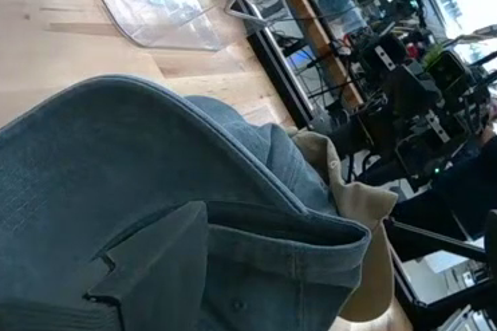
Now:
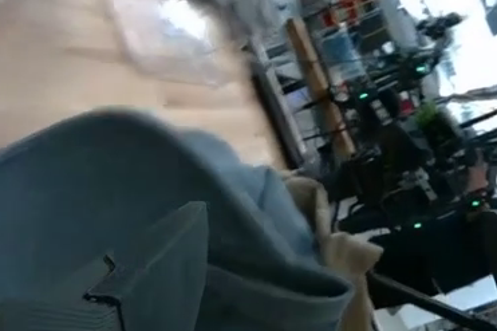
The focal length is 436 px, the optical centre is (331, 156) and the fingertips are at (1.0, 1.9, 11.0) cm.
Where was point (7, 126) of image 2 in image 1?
[2, 108]
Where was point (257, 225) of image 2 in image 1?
[267, 184]
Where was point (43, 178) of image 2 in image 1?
[46, 155]
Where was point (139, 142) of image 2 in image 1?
[137, 109]
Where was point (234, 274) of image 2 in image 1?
[248, 232]
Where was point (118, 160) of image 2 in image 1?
[120, 127]
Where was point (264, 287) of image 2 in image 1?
[281, 242]
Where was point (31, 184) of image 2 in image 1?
[32, 163]
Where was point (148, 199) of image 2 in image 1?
[155, 165]
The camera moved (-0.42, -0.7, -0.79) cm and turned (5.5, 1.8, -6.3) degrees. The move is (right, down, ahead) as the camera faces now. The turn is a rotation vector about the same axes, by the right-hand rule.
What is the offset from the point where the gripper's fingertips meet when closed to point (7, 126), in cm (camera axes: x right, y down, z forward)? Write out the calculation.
Match in image 1: (2, 108)
Lens distortion: small
Without the rotation = (2, 108) rotated by (-5.5, -1.8, 6.3) degrees = (-11, 112)
Disparity in x = -11 - 7 = -18 px
Pixels from centre = -11 - 331 = -342 px
Depth = (focal length * move right - pixels from centre * move ahead) / disparity = (436 * (-0.42) - (-342) * (-0.79)) / (-18) = (-183.12 - 270.18) / (-18) = -453.3 / (-18) = 25.2 cm
Right of the camera ~ -19.0 cm
Down from the camera ~ -1.8 cm
Offset = (right, down, depth) - fingertips = (-19.0, -1.8, 25.2) - (1.0, 1.9, 11.0) = (-20.0, -3.7, 14.2) cm
If I closed now, would that point be between the fingertips? no
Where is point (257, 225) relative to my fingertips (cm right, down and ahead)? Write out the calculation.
Match in image 1: (267, 184)
Lens distortion: small
Without the rotation = (267, 184) rotated by (-5.5, -1.8, 6.3) degrees = (247, 218)
Disparity in x = 247 - 257 = -10 px
Pixels from centre = 247 - 331 = -84 px
Depth = (focal length * move right - pixels from centre * move ahead) / disparity = (436 * (-0.42) - (-84) * (-0.79)) / (-10) = (-183.12 - 66.36) / (-10) = -249.48 / (-10) = 24.9 cm
Right of the camera = (x - centre x) * depth / focal length = (257 - 331) * 24.9 / 436 = -4.2 cm
Down from the camera = (y - centre y) * depth / focal length = (225 - 156) * 24.9 / 436 = 3.9 cm
Offset = (right, down, depth) - fingertips = (-4.2, 3.9, 24.9) - (1.0, 1.9, 11.0) = (-5.2, 2.0, 13.9) cm
If I closed now, would that point be between the fingertips? no
